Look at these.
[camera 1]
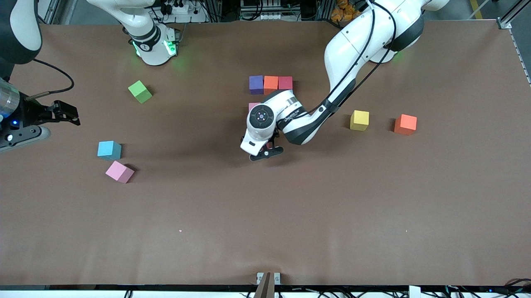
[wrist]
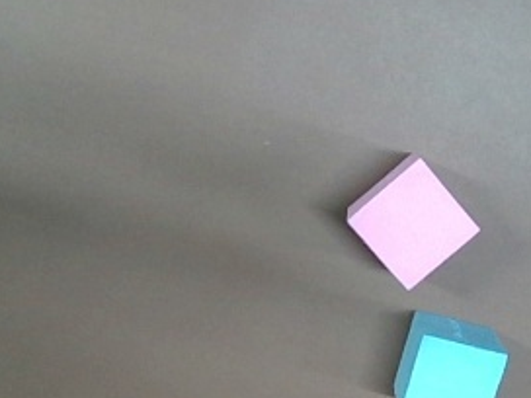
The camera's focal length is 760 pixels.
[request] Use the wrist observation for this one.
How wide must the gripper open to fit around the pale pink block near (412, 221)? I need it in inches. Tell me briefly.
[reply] About 2.4 inches, judging by the image.
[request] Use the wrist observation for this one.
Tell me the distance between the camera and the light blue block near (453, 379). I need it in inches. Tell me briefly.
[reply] The light blue block near (453, 379) sits about 19.6 inches away.
